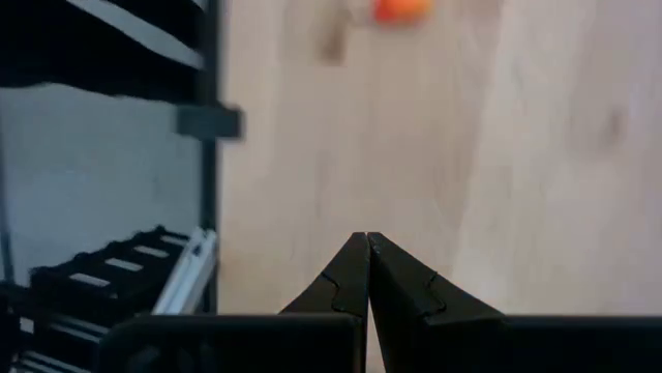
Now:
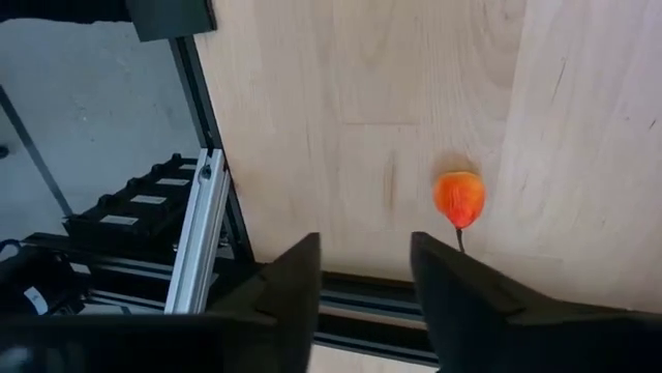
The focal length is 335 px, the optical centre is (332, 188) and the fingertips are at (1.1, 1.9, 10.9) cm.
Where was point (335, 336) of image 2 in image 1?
out of view
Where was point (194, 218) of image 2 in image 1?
[176, 290]
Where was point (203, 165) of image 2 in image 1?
[196, 243]
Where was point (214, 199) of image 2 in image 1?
[200, 276]
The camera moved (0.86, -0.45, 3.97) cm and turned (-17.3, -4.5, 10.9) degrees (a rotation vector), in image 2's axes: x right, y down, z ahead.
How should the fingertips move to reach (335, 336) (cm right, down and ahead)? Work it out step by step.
Match in image 1: out of view, so can't triangulate
Depth by eye ~ 28.8 cm
Right of the camera = (x - centre x) * depth / focal length = (335 - 332) * 28.8 / 335 = 0.3 cm
Down from the camera = (y - centre y) * depth / focal length = (336 - 188) * 28.8 / 335 = 12.7 cm
Offset = (right, down, depth) - fingertips = (0.3, 12.7, 28.8) - (1.1, 1.9, 10.9) = (-0.8, 10.8, 17.9) cm
Would the fingertips close on that exact spot? no
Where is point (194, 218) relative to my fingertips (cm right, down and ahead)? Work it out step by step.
Match in image 1: (176, 290)
Lens distortion: small
With the camera's turn undone = (176, 290) rotated by (17.3, 4.5, -10.9) degrees = (225, 208)
Shift in x = 225 - 194 = 31 px
Pixels from centre = 225 - 332 = -107 px
Depth = (focal length * move right - pixels from centre * move ahead) / shift = (335 * 0.86 - (-107) * 3.97) / 31 = (288.1 - (-424.79)) / 31 = 712.89 / 31 = 23.0 cm
Right of the camera = (x - centre x) * depth / focal length = (194 - 332) * 23.0 / 335 = -9.5 cm
Down from the camera = (y - centre y) * depth / focal length = (218 - 188) * 23.0 / 335 = 2.1 cm
Offset = (right, down, depth) - fingertips = (-9.5, 2.1, 23.0) - (1.1, 1.9, 10.9) = (-10.6, 0.2, 12.1) cm
Would the fingertips close on that exact spot? no
